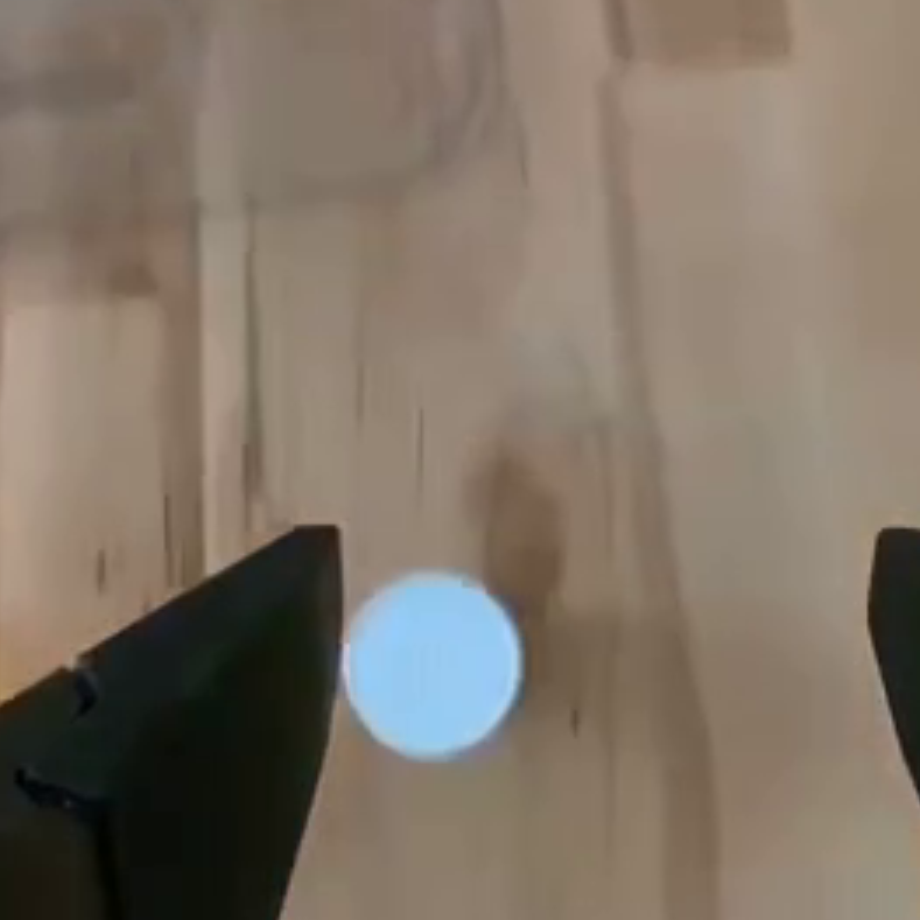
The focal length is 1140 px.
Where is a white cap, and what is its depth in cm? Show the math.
Location: (435, 652)
Edge pixels: (432, 571), (432, 757)
Span in the image = 757 - 571 = 186 px
True span ~ 2.7 cm
Distance from the camera = focal length * true span / span in the image = 1140 * 2.7 / 186 = 16.5 cm
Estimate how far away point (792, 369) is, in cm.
23.7
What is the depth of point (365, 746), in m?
0.226
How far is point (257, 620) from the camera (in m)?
0.082
